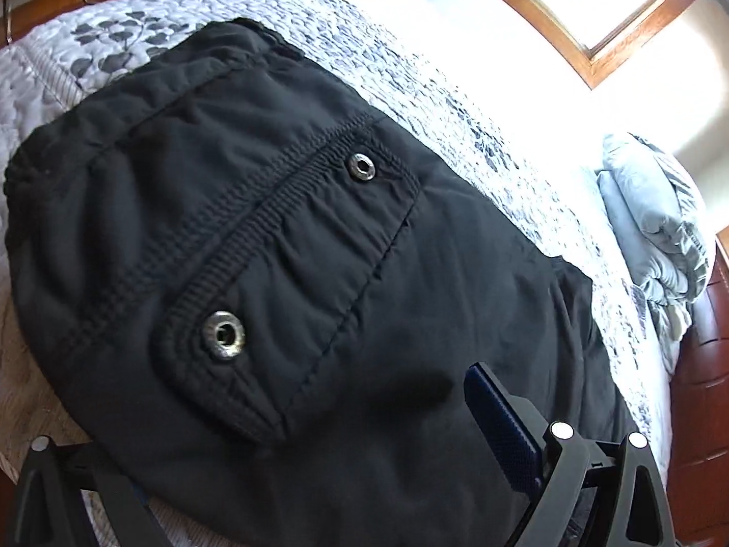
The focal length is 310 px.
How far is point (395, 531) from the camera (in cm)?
9.6
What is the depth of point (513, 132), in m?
0.611
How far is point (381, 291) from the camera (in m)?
0.120
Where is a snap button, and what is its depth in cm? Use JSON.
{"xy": [224, 335], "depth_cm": 8.0}
